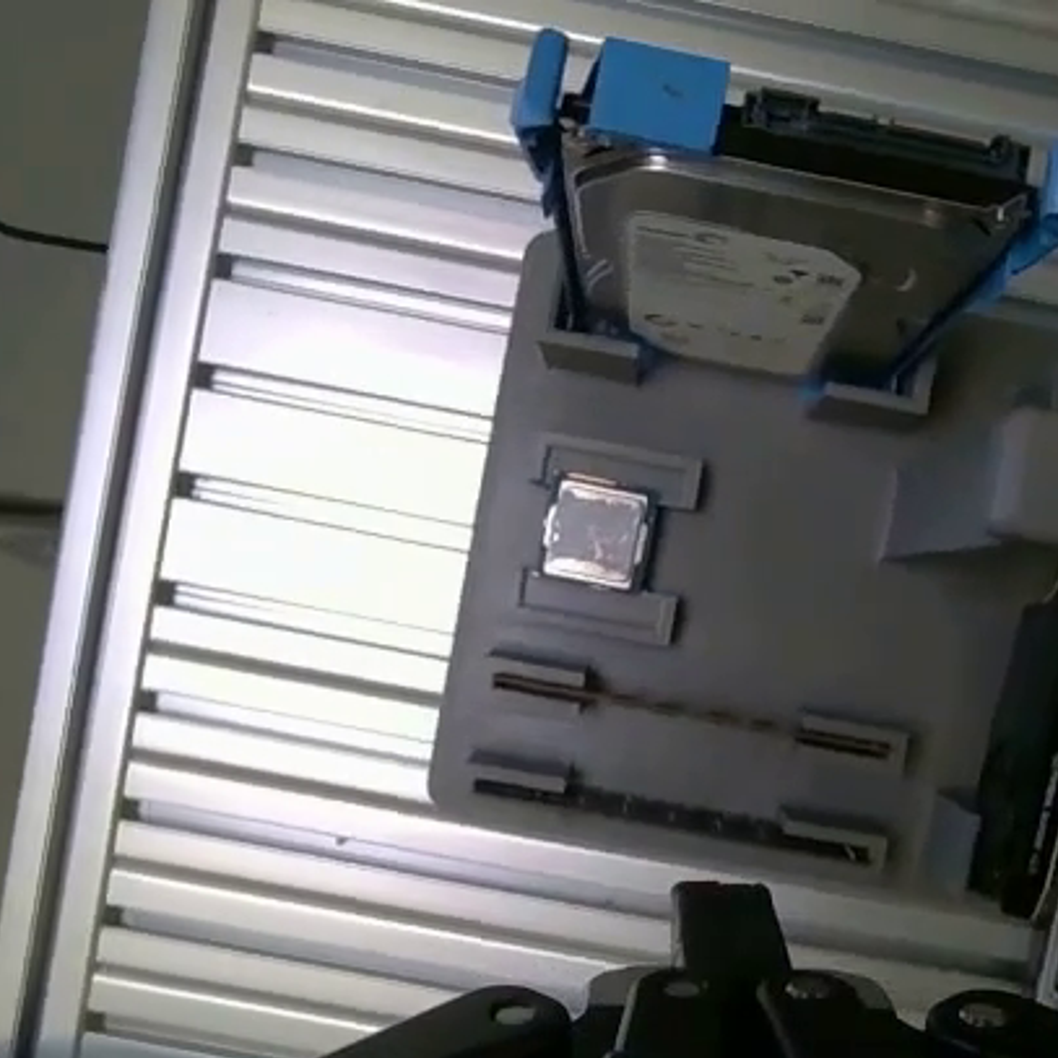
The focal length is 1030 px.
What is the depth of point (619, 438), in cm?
35.7
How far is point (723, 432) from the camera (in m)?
0.359
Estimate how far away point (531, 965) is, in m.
0.373
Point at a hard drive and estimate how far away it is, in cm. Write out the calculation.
Location: (783, 235)
Endpoints: (536, 171), (1004, 280)
Span in the image = √((1004 - 536)² + (280 - 171)²) = 481 px
Real span ≈ 11.1 cm
Depth = focal length × real span / span in the image = 1030 × 11.1 / 481 = 23.8 cm
